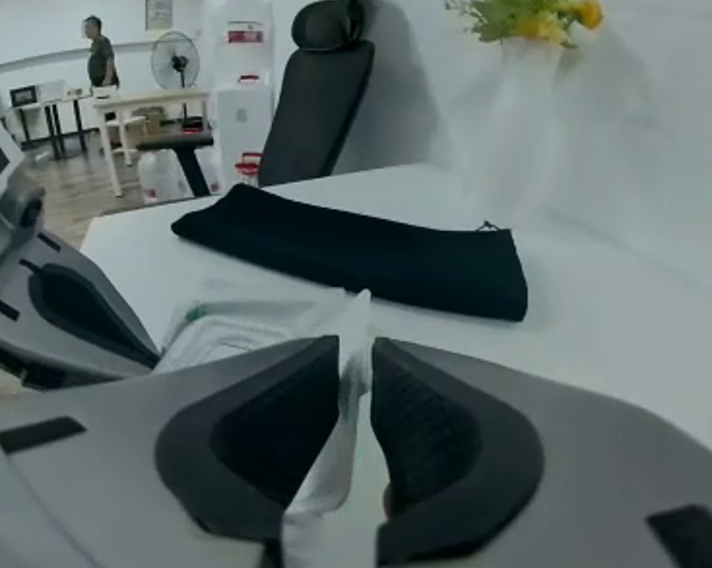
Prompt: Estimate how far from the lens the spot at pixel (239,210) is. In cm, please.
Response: Roughly 33.1 cm.

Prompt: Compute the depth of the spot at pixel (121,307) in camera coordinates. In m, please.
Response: Roughly 0.165 m.

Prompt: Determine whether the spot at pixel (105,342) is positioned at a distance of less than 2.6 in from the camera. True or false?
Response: False.

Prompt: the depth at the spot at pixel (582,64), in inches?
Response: Roughly 10.2 in.

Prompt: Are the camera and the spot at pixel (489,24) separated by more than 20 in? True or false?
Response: False.

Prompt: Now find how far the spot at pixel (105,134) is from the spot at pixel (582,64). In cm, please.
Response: Roughly 291.0 cm.

